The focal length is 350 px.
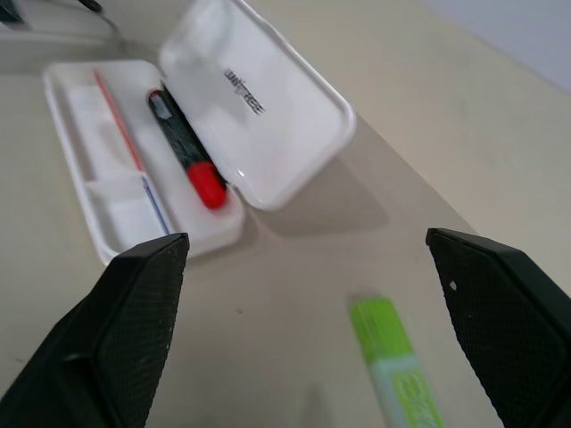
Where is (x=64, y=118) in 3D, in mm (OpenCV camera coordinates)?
(-169, -74, 274)

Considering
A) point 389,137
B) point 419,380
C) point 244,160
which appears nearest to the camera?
point 419,380

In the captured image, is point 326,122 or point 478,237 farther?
point 326,122

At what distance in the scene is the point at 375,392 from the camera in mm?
185

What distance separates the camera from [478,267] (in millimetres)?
77

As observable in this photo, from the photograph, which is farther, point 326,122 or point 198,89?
point 198,89

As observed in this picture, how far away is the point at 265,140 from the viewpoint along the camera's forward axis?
0.247 metres

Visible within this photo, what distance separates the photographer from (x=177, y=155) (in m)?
0.262

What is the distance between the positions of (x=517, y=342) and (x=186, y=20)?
13.20 inches

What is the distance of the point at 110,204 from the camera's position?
0.231 m

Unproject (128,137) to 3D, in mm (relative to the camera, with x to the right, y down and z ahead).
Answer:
(-116, -56, 267)

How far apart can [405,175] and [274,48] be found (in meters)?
0.161

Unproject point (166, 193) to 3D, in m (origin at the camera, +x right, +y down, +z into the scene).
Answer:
(-0.080, -0.013, 0.247)

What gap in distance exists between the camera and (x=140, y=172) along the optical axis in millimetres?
250

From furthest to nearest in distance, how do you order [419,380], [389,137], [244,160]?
1. [389,137]
2. [244,160]
3. [419,380]

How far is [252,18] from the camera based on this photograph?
10.58 inches

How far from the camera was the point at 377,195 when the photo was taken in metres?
0.294

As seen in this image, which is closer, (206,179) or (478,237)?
(478,237)

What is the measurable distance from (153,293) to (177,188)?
0.186 meters

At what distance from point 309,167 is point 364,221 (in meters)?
0.073

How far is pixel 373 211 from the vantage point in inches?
10.96

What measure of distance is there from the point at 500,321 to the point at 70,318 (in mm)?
80

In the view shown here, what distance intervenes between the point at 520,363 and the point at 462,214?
263 mm
